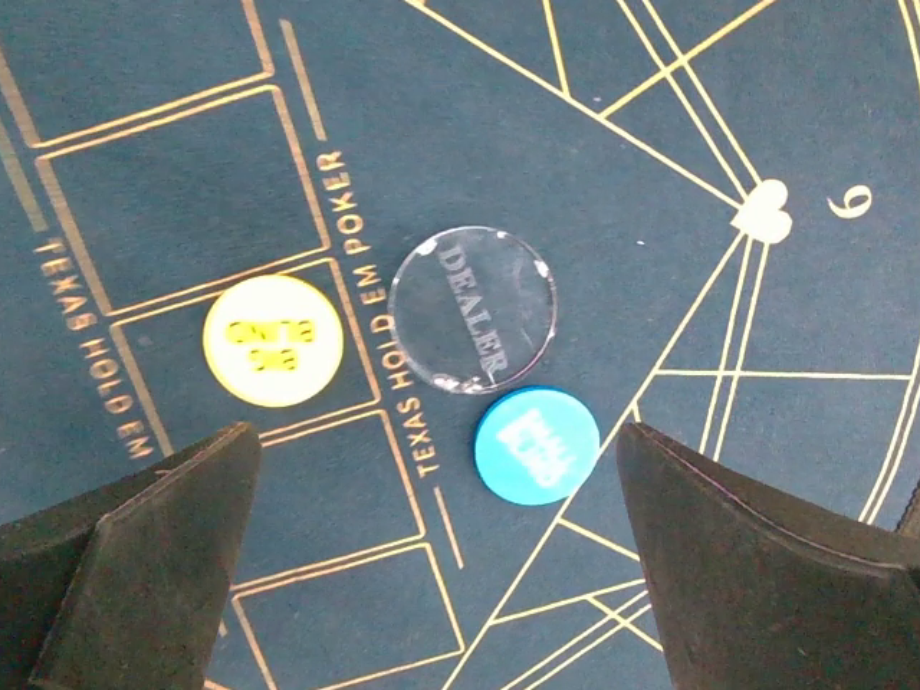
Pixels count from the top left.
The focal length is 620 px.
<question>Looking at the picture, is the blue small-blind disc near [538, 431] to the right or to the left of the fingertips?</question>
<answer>right</answer>
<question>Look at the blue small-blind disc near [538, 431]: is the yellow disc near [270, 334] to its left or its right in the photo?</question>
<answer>left</answer>
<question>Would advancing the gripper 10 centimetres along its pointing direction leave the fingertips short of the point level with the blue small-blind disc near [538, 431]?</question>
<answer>nope</answer>
